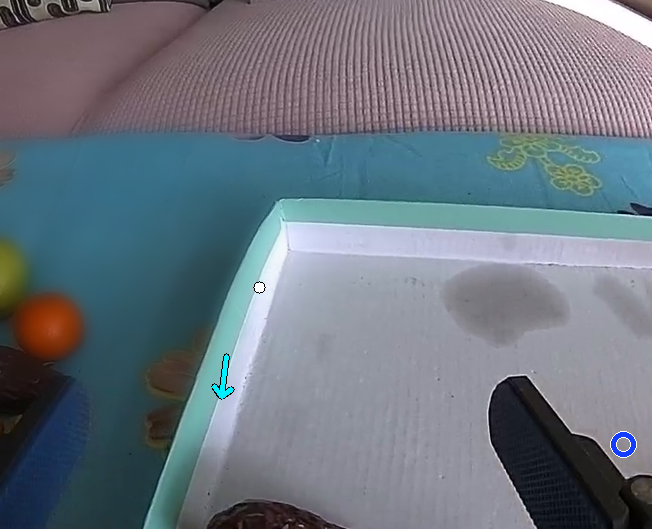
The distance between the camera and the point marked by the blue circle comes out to eighteen centimetres.
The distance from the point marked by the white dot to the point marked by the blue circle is seventeen centimetres.
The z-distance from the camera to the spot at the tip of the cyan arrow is nineteen centimetres.
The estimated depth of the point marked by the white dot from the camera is twenty-four centimetres.
